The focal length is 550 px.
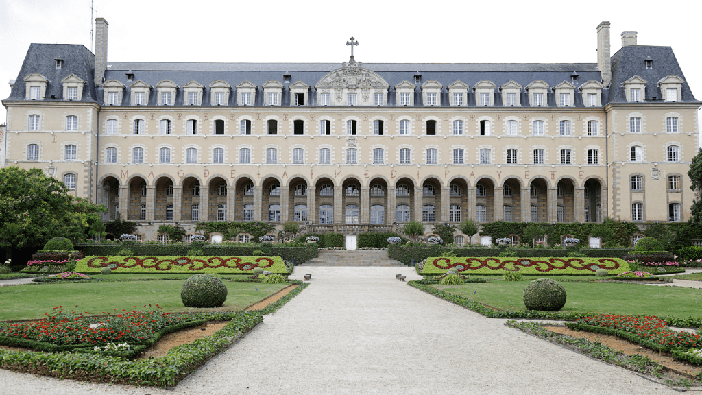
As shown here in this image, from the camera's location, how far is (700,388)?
751cm

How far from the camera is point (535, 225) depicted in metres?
45.0

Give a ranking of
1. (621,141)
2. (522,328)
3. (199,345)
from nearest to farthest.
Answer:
(199,345) → (522,328) → (621,141)

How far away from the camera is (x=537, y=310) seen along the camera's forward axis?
14211 millimetres

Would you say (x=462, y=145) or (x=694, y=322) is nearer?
(x=694, y=322)

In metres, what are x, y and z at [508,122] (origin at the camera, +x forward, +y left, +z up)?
(48.34, -13.72, 6.55)

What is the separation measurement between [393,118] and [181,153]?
18.7 metres

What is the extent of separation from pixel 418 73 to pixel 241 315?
40599mm

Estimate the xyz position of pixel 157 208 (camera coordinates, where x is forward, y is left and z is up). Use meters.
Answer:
(49.50, 17.30, -0.95)

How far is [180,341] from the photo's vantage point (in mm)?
10062

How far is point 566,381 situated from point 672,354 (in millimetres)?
2495

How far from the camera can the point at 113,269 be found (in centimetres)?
2861

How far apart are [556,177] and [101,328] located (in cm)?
4425

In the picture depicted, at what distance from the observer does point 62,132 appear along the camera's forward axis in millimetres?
46344

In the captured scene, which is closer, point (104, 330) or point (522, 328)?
point (104, 330)

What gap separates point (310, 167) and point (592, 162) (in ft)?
79.8

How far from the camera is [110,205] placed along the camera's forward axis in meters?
49.8

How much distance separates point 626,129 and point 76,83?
46322 millimetres

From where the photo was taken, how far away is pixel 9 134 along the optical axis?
46281 millimetres

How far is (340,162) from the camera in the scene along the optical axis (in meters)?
48.2

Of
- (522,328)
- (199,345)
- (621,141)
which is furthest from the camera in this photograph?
(621,141)

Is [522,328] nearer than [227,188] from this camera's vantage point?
Yes

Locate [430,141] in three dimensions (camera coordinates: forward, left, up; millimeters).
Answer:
(48312, -6902, 4870)
